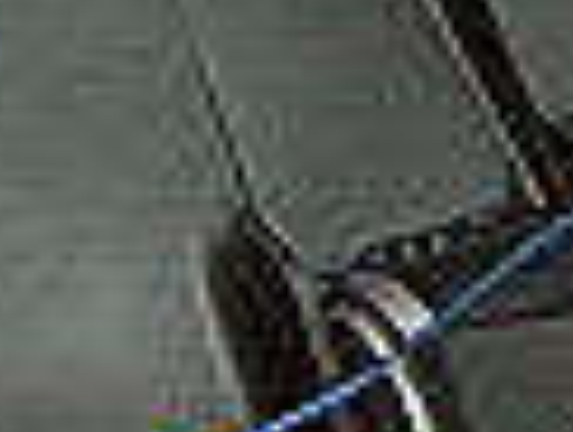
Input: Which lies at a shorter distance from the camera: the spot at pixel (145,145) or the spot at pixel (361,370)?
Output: The spot at pixel (361,370) sits closer.
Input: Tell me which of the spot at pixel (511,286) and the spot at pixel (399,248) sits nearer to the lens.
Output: The nearer one is the spot at pixel (511,286).
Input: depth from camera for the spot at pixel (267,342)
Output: 426 mm from the camera.
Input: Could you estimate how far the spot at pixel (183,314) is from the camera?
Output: The camera is 422 mm from the spot at pixel (183,314).
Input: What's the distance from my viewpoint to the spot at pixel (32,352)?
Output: Estimated at 400 mm.
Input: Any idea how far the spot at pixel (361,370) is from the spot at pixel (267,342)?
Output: About 62 mm.
